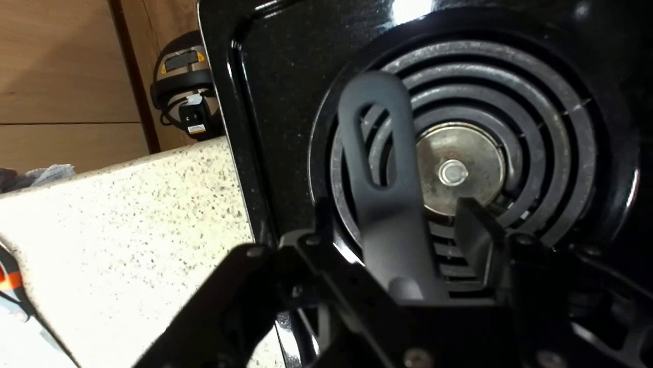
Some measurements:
**How far is the coil burner located at (454, 118) from where the picture was taken? Reply in plain English.**
From the lens, the coil burner located at (454, 118) is about 21.4 cm away.

**Tell which is farther away: the counter located at (169, 214) or point (294, 297). Reply in plain English.**
Of the counter located at (169, 214) and point (294, 297), the more remote from the camera is the counter located at (169, 214).

**Point (206, 138) closer than point (306, 56)?**
No.

**Is point (164, 265) more remote from the camera than point (118, 148)?**
No.

**Checking: how far is point (618, 296) from my camera right now? Reply in plain English.**
The camera depth at point (618, 296) is 10.5 cm.

**Tell me the distance from the viewpoint to point (82, 322). Reply in plain English.**
The depth of point (82, 322) is 41.5 cm.

**Now find how far point (164, 265) is from the counter located at (169, 214). Reply in plain English.**
The counter located at (169, 214) and point (164, 265) are 5.3 cm apart.

**Judging from the image, how far is point (206, 138) from the coil burner located at (454, 118)? Reply in plain English.**
Measured in 3D, the distance from point (206, 138) to the coil burner located at (454, 118) is 87.9 cm.

